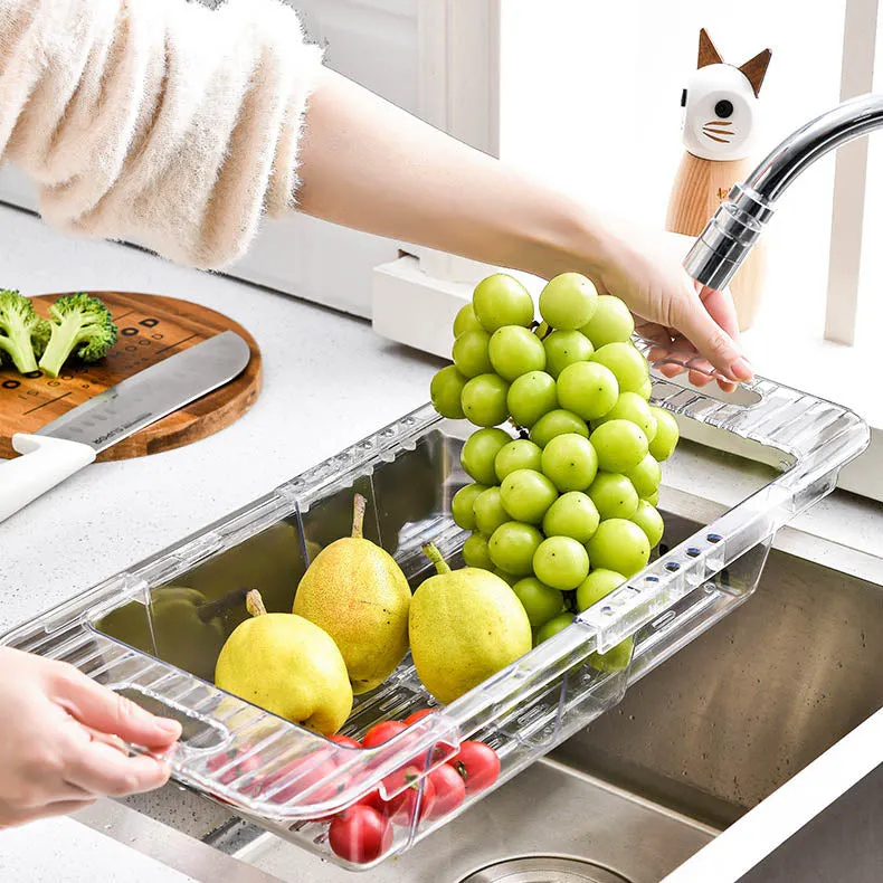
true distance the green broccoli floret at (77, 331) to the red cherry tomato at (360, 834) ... 63.7 centimeters
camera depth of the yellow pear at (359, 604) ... 109.8 centimeters
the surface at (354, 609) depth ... 109.8 centimeters
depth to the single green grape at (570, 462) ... 110.3 centimeters
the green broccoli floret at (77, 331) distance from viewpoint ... 154.6 centimeters
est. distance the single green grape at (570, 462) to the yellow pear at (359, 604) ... 12.8 centimeters
